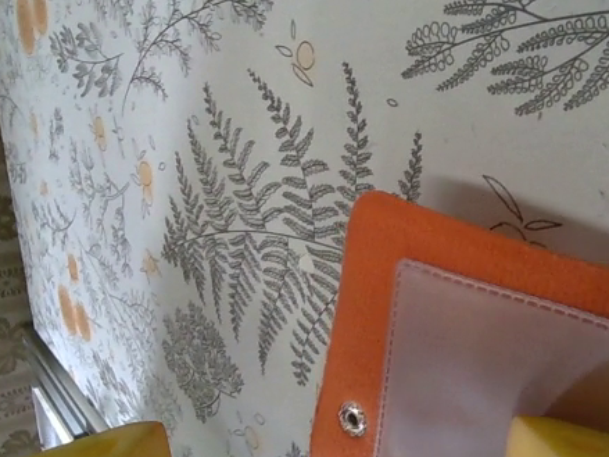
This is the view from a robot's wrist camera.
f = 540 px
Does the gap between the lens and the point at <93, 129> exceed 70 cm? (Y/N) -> N.
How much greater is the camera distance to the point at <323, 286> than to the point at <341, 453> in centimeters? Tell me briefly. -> The point at <323, 286> sits 3.4 cm further back.
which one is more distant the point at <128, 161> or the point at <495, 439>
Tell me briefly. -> The point at <128, 161> is deeper.
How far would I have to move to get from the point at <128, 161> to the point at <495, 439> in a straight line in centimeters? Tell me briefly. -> Approximately 21.5 cm.
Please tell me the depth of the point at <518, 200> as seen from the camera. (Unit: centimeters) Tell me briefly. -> Its depth is about 10.2 cm.
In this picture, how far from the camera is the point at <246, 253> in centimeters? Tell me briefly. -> Approximately 18.8 cm.
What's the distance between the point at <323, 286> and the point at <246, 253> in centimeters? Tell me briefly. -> It's about 4.2 cm.
